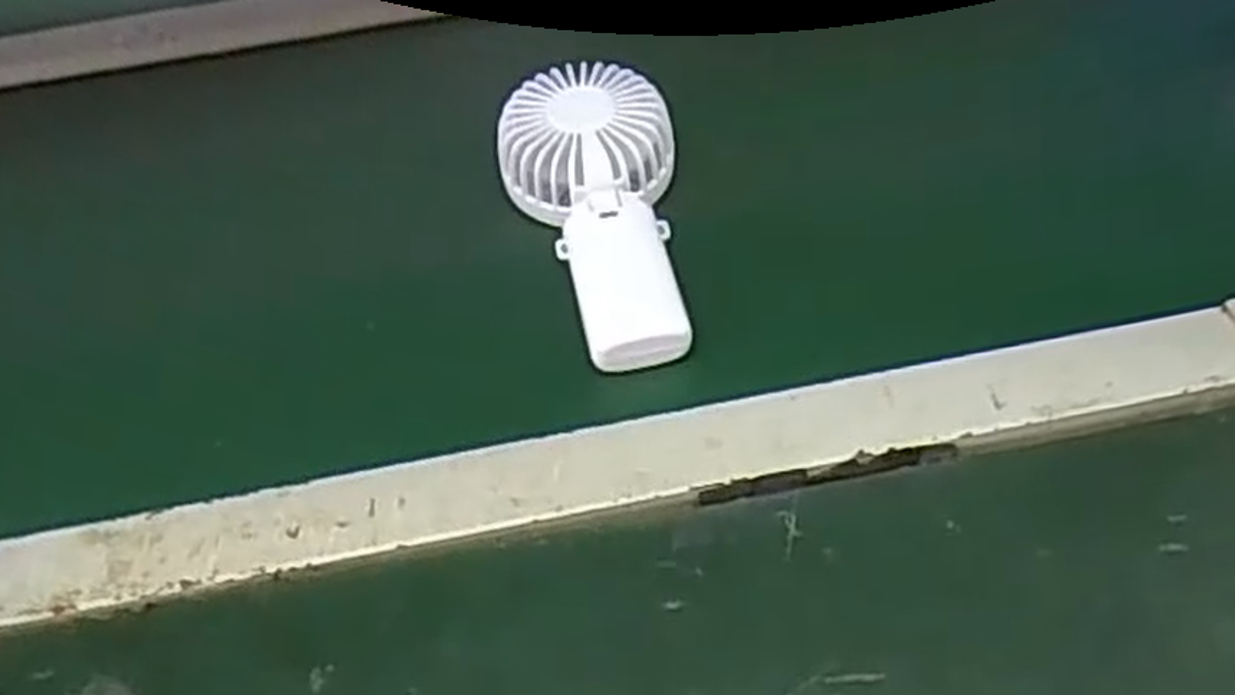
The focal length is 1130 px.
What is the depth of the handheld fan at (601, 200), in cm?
53.2
